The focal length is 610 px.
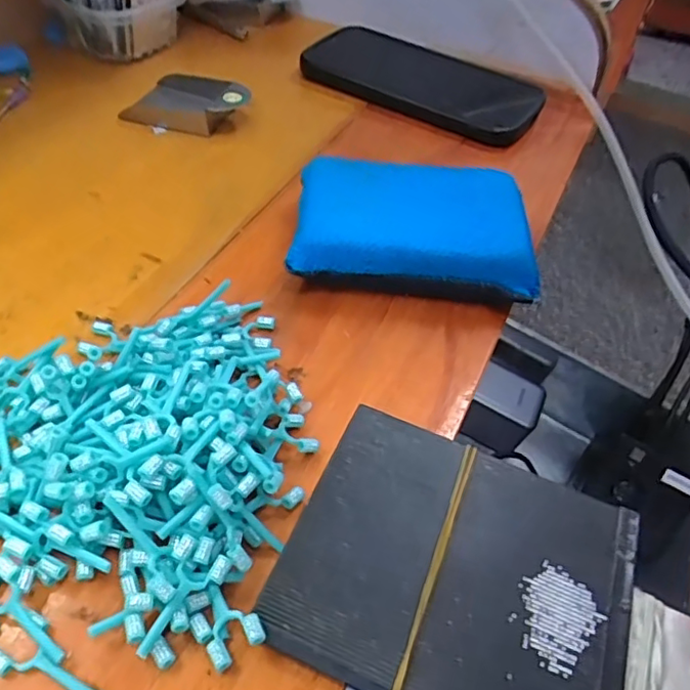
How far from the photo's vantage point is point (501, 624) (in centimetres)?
18.5

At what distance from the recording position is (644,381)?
1338 millimetres

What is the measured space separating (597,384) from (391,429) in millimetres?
363

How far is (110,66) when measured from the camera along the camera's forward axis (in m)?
0.417

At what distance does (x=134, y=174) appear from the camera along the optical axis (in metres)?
0.336

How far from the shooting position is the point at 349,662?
17.2 cm

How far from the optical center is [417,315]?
0.915ft

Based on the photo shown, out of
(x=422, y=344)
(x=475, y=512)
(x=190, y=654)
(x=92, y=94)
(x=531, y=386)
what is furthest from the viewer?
(x=531, y=386)

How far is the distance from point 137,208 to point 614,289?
5.233ft

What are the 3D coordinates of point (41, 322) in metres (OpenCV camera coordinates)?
(-0.131, -0.009, 0.258)

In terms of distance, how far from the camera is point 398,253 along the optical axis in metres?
0.266

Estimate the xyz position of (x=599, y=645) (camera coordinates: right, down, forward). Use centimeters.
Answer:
(7.8, 9.2, 18.4)

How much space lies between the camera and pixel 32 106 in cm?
37.6

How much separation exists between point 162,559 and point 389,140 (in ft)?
0.970

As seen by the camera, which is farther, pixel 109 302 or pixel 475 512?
pixel 109 302

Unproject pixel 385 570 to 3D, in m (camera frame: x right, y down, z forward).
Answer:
(0.013, 0.073, 0.193)

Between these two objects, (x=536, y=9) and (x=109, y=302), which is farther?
(x=536, y=9)

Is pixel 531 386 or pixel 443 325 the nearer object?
pixel 443 325

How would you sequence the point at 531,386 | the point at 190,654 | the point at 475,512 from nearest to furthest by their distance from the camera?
the point at 190,654, the point at 475,512, the point at 531,386

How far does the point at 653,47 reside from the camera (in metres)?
2.425

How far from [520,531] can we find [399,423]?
0.190 ft

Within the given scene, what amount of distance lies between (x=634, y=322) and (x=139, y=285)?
154.9 centimetres

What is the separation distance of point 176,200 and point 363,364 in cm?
14.6
